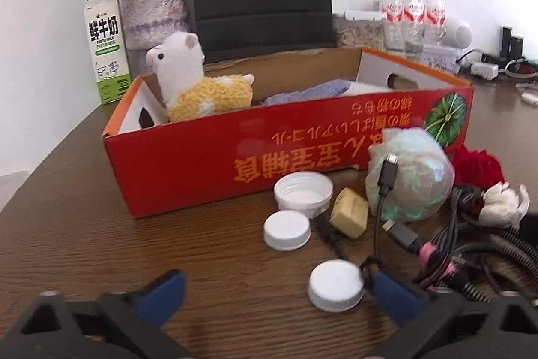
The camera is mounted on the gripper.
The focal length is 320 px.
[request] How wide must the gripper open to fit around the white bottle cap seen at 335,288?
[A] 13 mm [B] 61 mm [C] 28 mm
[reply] C
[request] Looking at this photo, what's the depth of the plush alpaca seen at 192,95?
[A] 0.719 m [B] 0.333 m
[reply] B
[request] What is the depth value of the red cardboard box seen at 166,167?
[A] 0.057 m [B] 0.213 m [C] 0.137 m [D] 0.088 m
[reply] B
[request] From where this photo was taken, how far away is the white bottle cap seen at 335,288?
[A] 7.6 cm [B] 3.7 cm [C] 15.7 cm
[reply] C
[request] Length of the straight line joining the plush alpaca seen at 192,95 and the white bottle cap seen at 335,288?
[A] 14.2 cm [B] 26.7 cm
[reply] B
